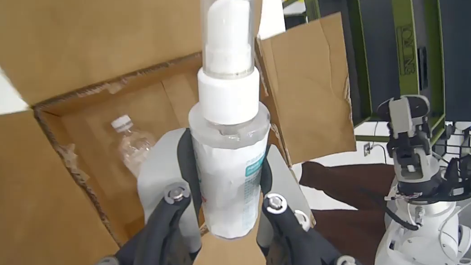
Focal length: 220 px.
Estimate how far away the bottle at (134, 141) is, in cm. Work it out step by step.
Physical span ≈ 5.8 cm
Edge pixels: (120, 153), (146, 132)
Span in pixels = √((146 - 120)² + (153 - 132)²) = 33 px
Depth = focal length × physical span / span in pixels = 220 × 5.8 / 33 = 38.7 cm
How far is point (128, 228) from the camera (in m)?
0.382
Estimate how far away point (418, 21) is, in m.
0.771
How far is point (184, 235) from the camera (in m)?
0.093
